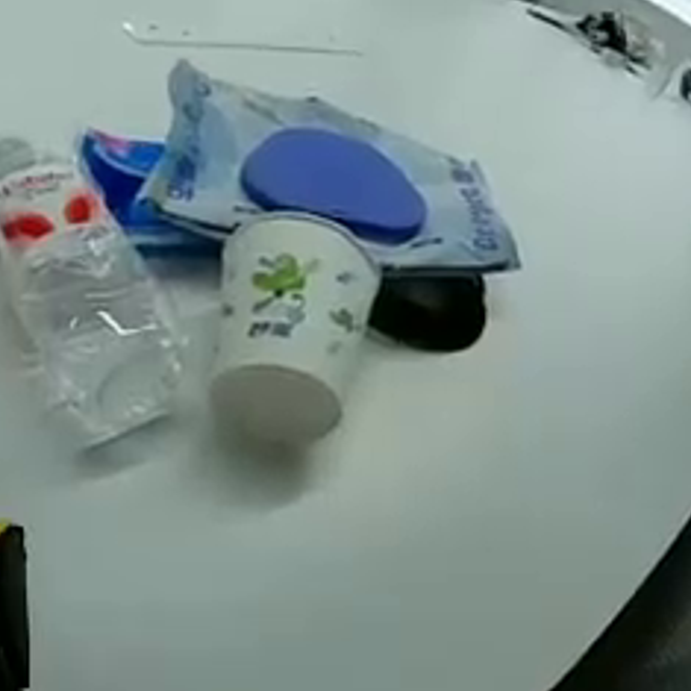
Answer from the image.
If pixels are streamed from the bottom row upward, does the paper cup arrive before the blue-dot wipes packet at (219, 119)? Yes.
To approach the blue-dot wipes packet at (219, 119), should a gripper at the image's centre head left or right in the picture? Left.
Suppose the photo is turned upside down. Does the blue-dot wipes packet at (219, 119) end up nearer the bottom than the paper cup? Yes.
